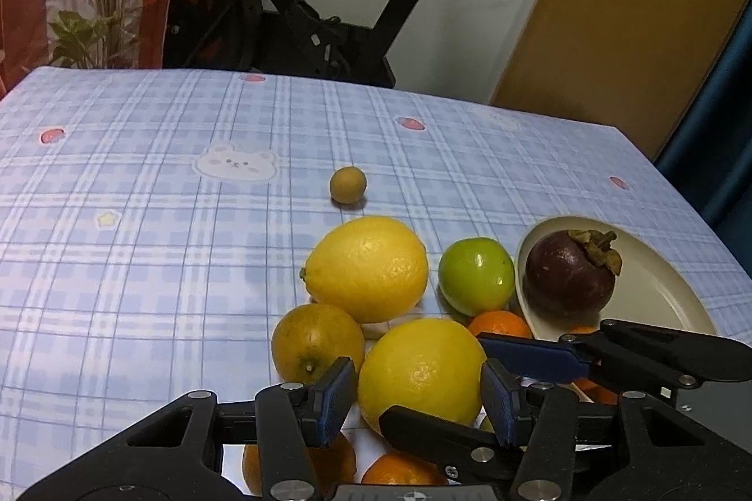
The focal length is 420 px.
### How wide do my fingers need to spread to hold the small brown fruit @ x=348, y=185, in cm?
about 2.5 cm

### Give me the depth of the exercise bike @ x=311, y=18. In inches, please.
about 29.5 in

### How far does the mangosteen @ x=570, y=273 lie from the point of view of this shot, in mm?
about 230 mm

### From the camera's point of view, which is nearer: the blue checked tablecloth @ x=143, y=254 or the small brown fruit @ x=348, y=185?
the blue checked tablecloth

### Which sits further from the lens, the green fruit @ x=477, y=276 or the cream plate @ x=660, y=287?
the cream plate

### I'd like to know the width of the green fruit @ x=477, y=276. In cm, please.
about 4.5 cm

